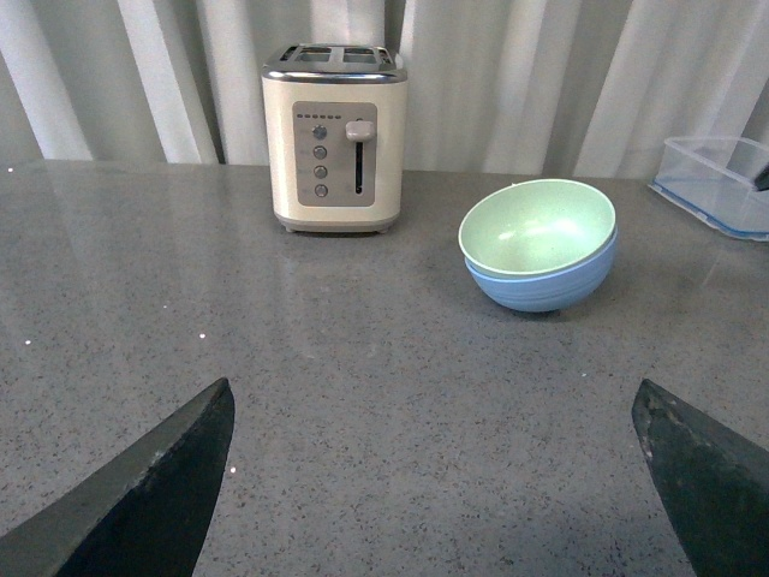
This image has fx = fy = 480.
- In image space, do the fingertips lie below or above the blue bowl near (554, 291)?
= below
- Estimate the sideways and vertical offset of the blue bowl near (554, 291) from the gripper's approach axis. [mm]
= 134 right, 128 down
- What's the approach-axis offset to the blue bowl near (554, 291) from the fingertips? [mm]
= 271
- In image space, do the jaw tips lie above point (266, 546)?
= yes
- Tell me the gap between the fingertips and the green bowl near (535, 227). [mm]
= 421
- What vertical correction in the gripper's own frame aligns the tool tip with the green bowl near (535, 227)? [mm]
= 114 down
